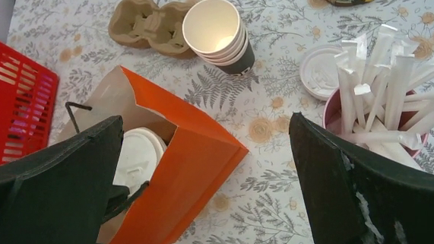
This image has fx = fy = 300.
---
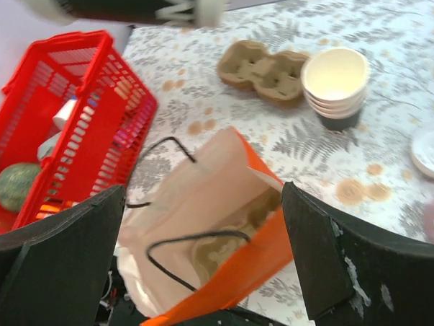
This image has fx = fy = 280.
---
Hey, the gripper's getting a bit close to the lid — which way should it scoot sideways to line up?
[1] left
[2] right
2
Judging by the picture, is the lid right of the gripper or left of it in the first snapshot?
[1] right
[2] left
1
